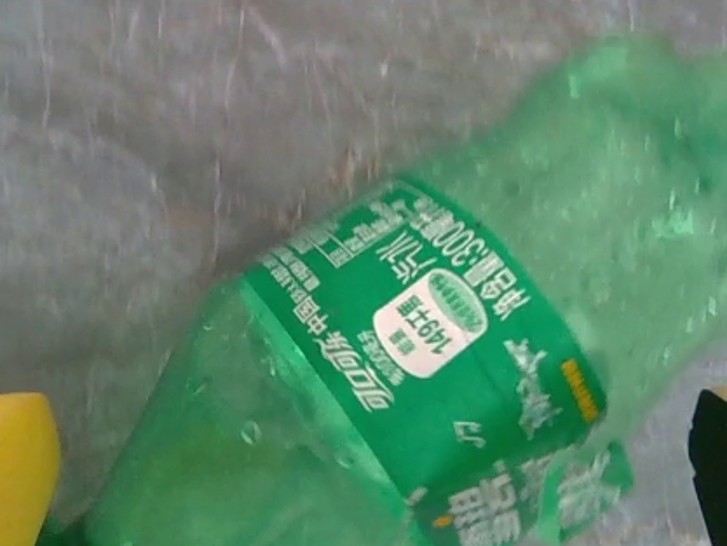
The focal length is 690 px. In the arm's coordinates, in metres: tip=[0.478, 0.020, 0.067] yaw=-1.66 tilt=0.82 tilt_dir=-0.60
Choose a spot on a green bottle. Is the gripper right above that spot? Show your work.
Green bottle: at (508, 328)
Where the gripper would land: (368, 426)
Error right in the image ≈ 0.016 m
Error up in the image ≈ 0.012 m
Image right, in the arm's axes = (cos(yaw), sin(yaw)) = (cos(-1.66), sin(-1.66)) = (-0.089, -0.996)
Image up, in the arm's axes = (-sin(yaw), cos(yaw)) = (0.996, -0.089)
Move = error right · image right + error up · image up = 0.016 · (-0.089, -0.996) + 0.012 · (0.996, -0.089) = (0.011, -0.017) m
Goal = tip + move = (0.478, 0.020) + (0.011, -0.017) = (0.489, 0.003) m
Distance to move = √(0.011² + (-0.017)²) = 0.02025 m
Lined up (within 0.02 m)? 0.02025 ≥ 0.02, so no
